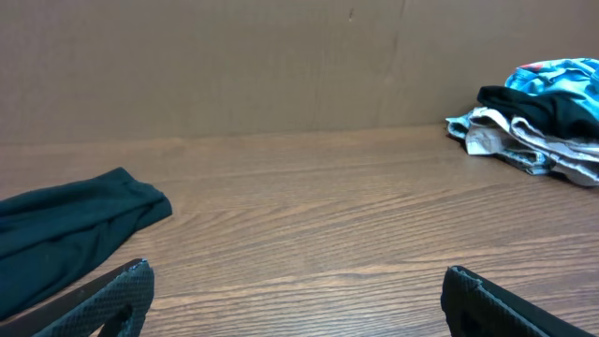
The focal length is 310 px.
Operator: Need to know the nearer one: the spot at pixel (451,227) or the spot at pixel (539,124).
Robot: the spot at pixel (451,227)
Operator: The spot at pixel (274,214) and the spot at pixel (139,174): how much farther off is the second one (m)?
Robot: 0.070 meters
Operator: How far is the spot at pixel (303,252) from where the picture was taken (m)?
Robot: 0.340 meters
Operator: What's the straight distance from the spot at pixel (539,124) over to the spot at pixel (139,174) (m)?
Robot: 0.645 meters
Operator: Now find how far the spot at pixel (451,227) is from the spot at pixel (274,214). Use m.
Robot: 0.227 meters
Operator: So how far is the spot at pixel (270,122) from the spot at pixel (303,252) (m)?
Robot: 0.336 meters
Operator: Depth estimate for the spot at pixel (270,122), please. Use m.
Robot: 0.611 meters
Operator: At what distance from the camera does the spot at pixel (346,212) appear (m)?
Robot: 0.405 meters
